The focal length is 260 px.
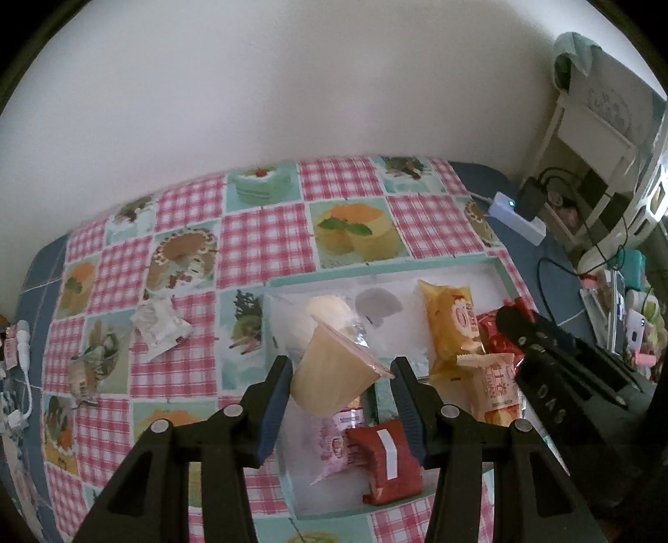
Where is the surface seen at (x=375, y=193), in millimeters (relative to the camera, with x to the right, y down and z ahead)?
(57, -156, 376)

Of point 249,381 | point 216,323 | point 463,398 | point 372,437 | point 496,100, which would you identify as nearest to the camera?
point 372,437

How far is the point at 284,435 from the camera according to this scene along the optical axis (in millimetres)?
186

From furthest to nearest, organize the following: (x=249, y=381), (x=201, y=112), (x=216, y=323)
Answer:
(x=201, y=112)
(x=216, y=323)
(x=249, y=381)

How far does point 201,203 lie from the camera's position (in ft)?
1.129

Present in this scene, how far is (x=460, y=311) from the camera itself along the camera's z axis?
0.755 feet

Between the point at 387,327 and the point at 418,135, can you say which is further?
the point at 418,135

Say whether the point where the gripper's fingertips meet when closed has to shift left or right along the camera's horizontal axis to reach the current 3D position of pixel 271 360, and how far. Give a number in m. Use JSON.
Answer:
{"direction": "left", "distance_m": 0.060}

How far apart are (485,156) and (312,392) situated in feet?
2.014

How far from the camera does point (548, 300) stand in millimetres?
299

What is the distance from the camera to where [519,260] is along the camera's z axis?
33.6 cm

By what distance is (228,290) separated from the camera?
28.5 centimetres

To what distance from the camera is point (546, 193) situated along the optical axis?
29.5 centimetres

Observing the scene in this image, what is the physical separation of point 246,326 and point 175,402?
11.8 cm

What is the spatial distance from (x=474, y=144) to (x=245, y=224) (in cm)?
49.5

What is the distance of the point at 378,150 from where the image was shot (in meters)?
0.427

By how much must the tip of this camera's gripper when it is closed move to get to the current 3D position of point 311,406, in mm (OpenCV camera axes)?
(-12, 15, -24)

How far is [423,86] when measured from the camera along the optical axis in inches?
12.73

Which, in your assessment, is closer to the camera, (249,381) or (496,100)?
(249,381)

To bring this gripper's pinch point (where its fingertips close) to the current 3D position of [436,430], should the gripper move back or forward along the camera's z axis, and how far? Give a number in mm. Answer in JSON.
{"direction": "back", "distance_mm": 63}

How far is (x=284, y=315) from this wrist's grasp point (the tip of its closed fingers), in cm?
12.2

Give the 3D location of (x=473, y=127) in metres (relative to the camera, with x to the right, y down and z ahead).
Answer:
(0.281, -0.346, 0.399)

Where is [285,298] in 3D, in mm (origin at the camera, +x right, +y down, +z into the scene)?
(-52, 4, 251)

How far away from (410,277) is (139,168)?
19.77 inches

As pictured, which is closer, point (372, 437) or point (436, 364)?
point (372, 437)

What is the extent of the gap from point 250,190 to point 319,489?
39.5 cm

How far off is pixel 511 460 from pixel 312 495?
201mm
